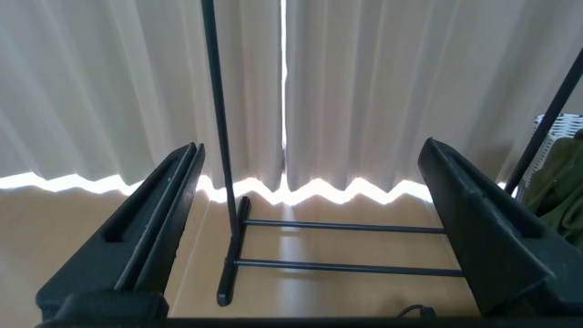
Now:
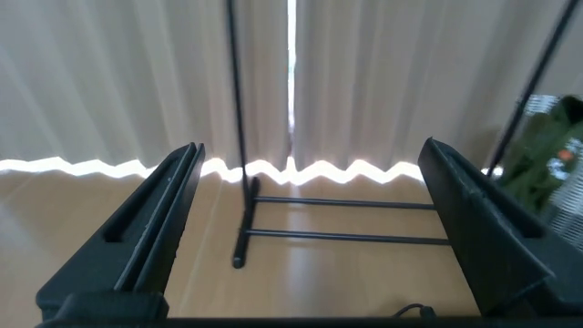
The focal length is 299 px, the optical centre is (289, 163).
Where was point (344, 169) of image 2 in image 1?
[343, 188]
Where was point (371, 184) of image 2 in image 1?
[371, 205]
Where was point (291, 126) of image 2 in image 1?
[284, 139]
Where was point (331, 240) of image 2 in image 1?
[327, 271]
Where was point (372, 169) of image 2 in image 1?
[372, 188]
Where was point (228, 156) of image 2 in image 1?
[214, 173]
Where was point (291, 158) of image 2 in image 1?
[284, 175]
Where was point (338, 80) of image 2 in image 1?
[336, 93]
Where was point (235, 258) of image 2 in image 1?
[220, 294]
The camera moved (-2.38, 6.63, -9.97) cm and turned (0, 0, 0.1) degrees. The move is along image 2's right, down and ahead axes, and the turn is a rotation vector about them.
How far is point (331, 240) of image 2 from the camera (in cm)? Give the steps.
In image 1: (327, 271)
Lens distortion: small
Corrected for the turn = (327, 271) rotated by (0, 0, -0.1) degrees = (327, 271)
Disparity in y = 271 - 240 = 31 px
Pixels from centre = 271 - 163 = 108 px
Depth = (focal length * move down - pixels from centre * move ahead) / disparity = (299 * 6.63 - 108 * (-9.97)) / 31 = (1982.37 - (-1076.76)) / 31 = 3059.13 / 31 = 98.7 cm
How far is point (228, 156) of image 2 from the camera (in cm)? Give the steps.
In image 1: (214, 173)
Lens distortion: small
Corrected for the turn = (214, 173) rotated by (0, 0, -0.1) degrees = (214, 173)
Disparity in y = 173 - 156 = 17 px
Pixels from centre = 173 - 163 = 10 px
Depth = (focal length * move down - pixels from centre * move ahead) / disparity = (299 * 6.63 - 10 * (-9.97)) / 17 = (1982.37 - (-99.7)) / 17 = 2082.07 / 17 = 122.5 cm
